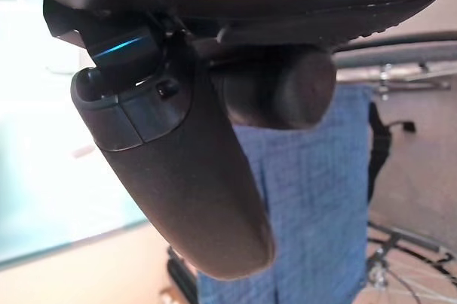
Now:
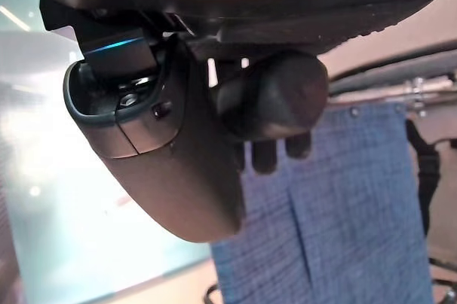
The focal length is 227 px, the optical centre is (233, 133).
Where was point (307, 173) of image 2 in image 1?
[279, 146]
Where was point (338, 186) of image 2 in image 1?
[305, 160]
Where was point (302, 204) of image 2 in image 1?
[272, 174]
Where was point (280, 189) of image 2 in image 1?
[253, 159]
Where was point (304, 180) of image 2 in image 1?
[276, 153]
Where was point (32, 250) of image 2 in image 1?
out of view
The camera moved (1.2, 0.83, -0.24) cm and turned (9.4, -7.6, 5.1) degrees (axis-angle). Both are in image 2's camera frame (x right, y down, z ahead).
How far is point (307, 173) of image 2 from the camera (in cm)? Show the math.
Match in image 1: (279, 146)
Lens distortion: small
Corrected for the turn = (279, 146) rotated by (-9.4, 7.6, -5.1) degrees = (316, 179)
Shift in x = 316 − 307 = 9 px, too small to triangulate
Depth by eye ≈ 31.2 cm
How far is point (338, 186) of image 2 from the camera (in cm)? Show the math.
Match in image 1: (305, 160)
Lens distortion: small
Corrected for the turn = (305, 160) rotated by (-9.4, 7.6, -5.1) degrees = (347, 193)
Shift in x = 347 − 338 = 9 px, too small to triangulate
Depth by eye ≈ 33.1 cm
